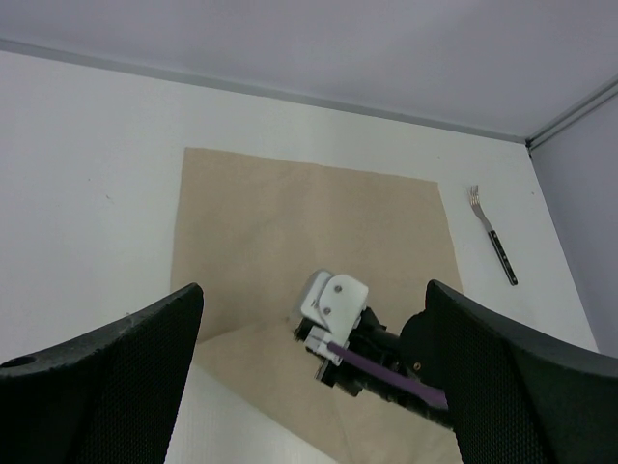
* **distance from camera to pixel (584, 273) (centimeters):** 84
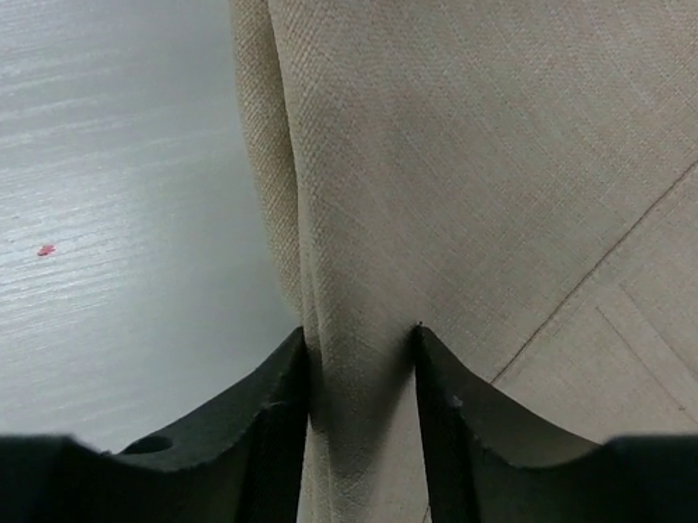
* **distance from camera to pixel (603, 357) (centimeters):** 17
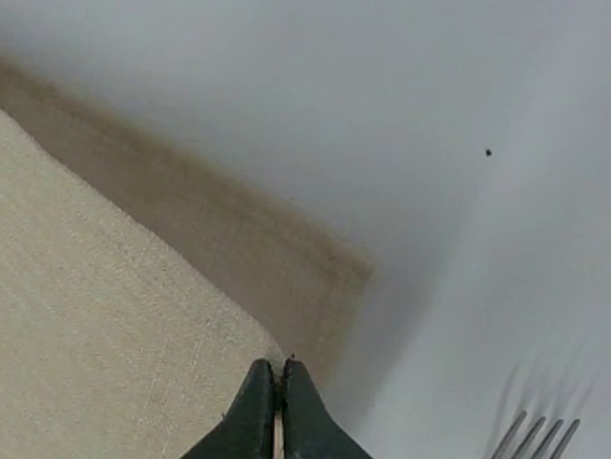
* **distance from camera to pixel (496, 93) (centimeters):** 26
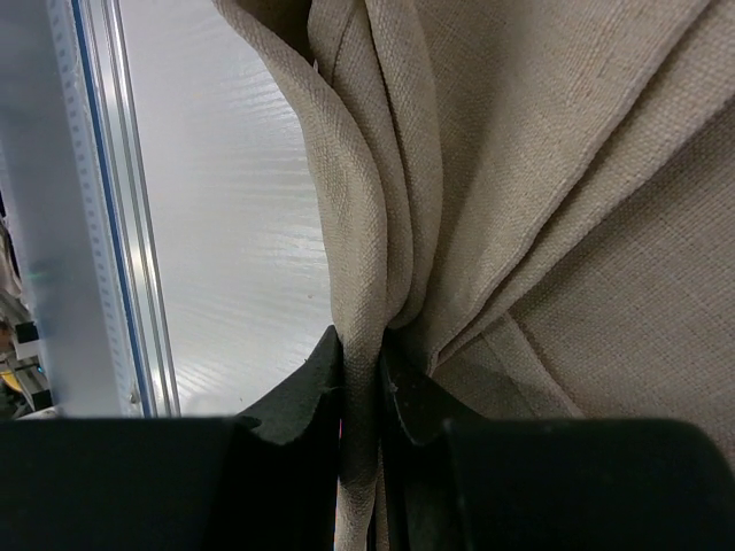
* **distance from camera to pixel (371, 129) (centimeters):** 11
